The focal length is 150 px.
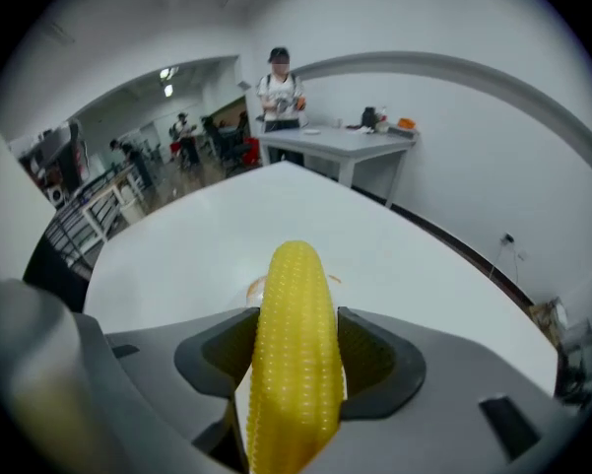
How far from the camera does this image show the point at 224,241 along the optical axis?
0.23 meters

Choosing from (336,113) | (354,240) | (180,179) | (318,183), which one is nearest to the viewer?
(354,240)

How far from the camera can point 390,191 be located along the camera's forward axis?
4.449 ft

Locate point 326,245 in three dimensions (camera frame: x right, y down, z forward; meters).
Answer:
(0.044, 0.013, 0.212)

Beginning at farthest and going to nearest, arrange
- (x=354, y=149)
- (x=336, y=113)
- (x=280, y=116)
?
1. (x=336, y=113)
2. (x=280, y=116)
3. (x=354, y=149)

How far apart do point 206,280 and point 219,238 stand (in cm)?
7.7

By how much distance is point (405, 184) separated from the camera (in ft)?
4.09

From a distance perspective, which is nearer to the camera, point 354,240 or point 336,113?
point 354,240

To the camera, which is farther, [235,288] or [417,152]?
[417,152]

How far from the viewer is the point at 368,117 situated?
3.245ft

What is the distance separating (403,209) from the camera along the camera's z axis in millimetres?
1378

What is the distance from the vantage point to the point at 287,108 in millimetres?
1076

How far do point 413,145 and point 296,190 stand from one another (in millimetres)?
1421

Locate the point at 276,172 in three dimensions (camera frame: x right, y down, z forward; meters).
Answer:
(-0.056, -0.181, 0.400)

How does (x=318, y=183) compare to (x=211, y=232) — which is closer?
(x=211, y=232)

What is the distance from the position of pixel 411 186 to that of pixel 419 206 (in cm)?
21.8

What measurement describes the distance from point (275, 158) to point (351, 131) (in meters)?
0.94

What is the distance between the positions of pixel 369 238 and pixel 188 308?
0.27m

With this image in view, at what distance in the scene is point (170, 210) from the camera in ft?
1.01

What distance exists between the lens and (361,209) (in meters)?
0.27

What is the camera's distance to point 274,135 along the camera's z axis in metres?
1.00

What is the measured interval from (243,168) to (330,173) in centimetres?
179.0

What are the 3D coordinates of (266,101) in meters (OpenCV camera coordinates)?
(-0.297, -1.322, 1.147)
